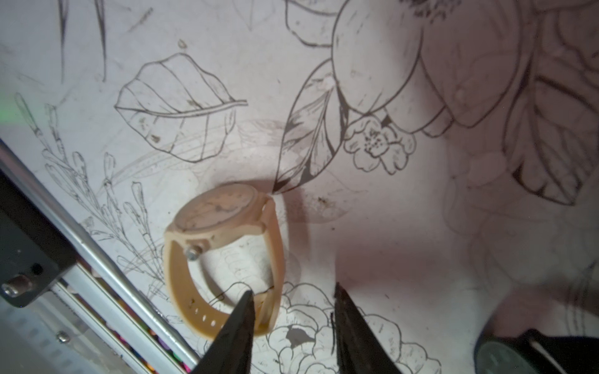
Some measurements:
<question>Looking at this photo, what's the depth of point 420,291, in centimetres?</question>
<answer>9.4</answer>
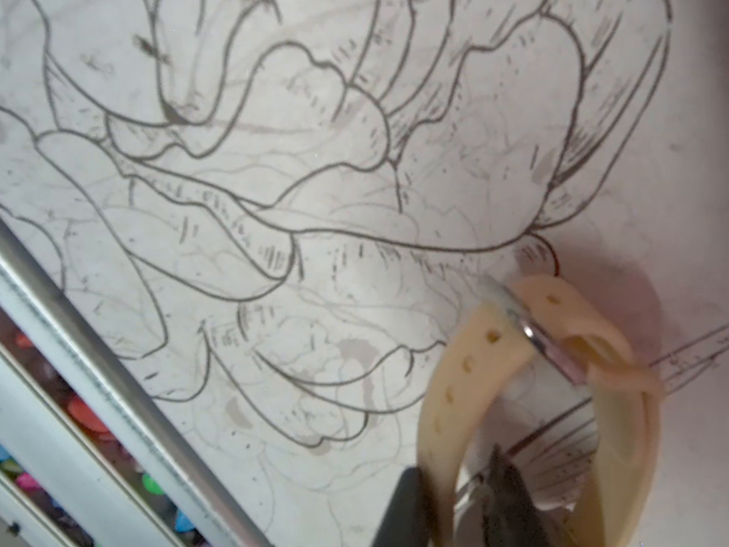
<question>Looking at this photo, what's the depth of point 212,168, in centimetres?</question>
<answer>10.8</answer>
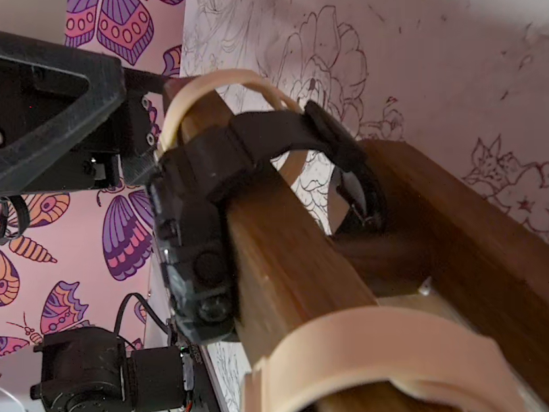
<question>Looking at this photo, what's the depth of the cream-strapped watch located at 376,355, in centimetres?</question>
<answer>7.4</answer>
